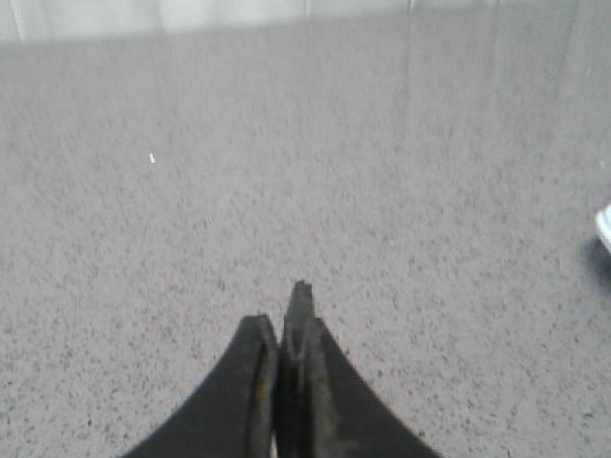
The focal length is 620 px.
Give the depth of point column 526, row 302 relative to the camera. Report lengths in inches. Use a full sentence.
Looking through the camera, point column 526, row 302 is about 13.2 in away.
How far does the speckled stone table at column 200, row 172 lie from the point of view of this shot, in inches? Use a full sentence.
Measured from the camera, the speckled stone table at column 200, row 172 is 18.1 in away.
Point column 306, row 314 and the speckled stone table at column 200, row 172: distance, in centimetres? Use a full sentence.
Going straight from point column 306, row 314 to the speckled stone table at column 200, row 172 covers 35.7 cm.
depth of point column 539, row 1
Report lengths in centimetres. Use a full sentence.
Measured from the camera, point column 539, row 1 is 71.3 cm away.
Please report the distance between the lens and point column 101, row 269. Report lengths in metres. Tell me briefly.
Point column 101, row 269 sits 0.373 m from the camera.
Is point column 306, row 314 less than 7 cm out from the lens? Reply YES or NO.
NO
